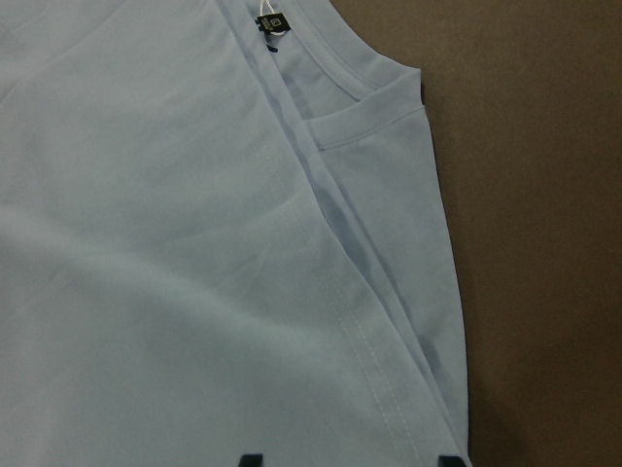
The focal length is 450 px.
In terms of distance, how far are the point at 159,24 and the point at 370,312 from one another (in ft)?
0.778

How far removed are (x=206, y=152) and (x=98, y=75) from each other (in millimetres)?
123

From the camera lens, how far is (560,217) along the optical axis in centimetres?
17.5

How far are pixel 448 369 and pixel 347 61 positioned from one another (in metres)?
0.156

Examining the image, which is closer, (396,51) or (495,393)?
(495,393)

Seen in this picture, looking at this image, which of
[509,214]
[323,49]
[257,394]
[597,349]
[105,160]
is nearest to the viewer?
[597,349]

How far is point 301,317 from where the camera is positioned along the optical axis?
0.209 meters

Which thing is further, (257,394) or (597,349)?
(257,394)

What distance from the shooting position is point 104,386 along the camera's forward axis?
24.8cm

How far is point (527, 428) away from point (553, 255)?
0.213 feet

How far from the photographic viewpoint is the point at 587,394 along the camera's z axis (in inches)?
6.23

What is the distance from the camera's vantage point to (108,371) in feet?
0.816

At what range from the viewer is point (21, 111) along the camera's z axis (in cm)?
34.1

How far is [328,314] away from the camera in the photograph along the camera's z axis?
0.668 ft

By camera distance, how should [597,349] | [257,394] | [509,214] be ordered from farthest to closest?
[257,394] → [509,214] → [597,349]

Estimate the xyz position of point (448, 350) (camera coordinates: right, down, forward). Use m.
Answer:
(0.055, 0.047, 0.180)

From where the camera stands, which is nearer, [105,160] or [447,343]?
[447,343]

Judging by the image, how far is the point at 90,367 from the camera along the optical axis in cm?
25.5

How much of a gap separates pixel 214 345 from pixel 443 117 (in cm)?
15.5

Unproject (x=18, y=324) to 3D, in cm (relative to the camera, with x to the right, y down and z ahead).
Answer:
(-18.8, 5.9, 28.7)

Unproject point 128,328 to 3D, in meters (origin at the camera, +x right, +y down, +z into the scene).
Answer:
(-0.102, 0.054, 0.250)

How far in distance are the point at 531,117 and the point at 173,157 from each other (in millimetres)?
190

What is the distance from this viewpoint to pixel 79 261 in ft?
0.911
